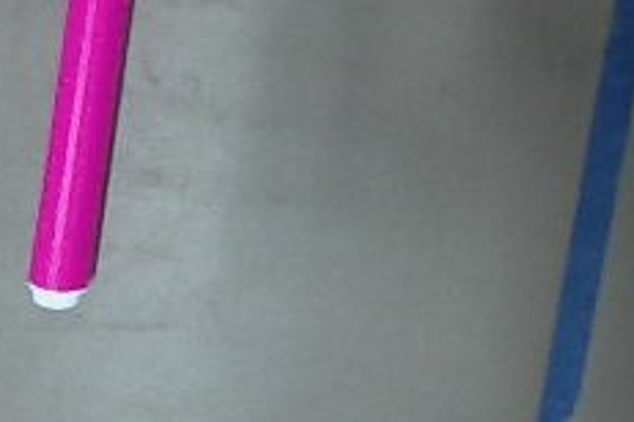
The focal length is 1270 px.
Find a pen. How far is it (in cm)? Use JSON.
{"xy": [89, 86], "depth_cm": 32.7}
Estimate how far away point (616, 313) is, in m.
0.34
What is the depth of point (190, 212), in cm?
33.7
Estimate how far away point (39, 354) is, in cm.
34.3
